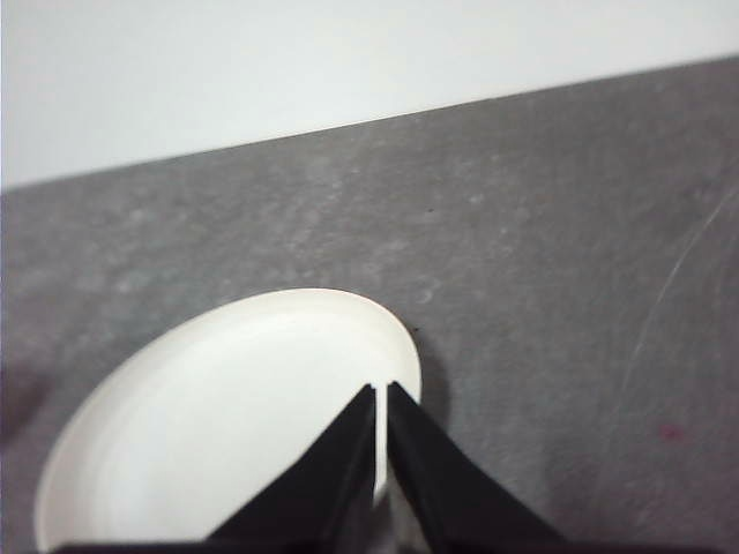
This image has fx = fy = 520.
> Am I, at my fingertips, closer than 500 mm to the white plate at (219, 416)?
yes
